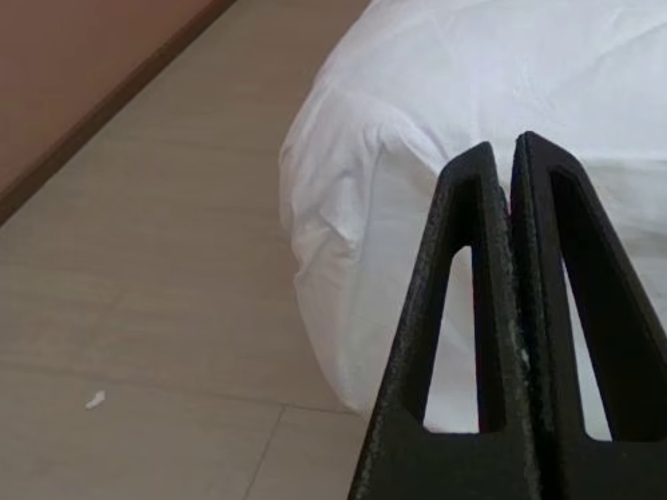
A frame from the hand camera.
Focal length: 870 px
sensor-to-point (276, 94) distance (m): 1.80
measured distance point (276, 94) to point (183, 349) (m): 0.77
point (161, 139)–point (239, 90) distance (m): 0.24
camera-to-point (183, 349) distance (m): 1.17
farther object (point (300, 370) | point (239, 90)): point (239, 90)
